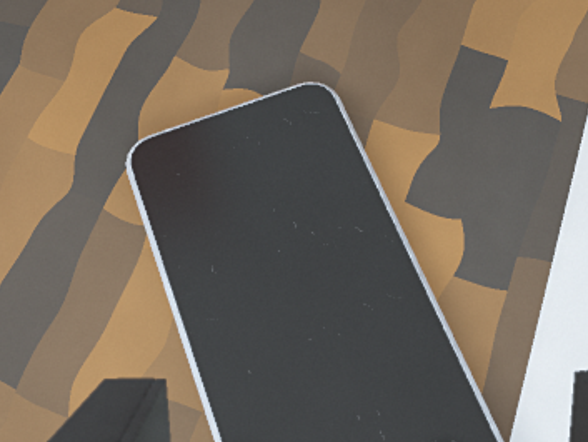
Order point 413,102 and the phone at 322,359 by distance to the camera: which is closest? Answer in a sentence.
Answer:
Between point 413,102 and the phone at 322,359, the one closer to the camera is the phone at 322,359.
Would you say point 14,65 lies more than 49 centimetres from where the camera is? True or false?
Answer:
False
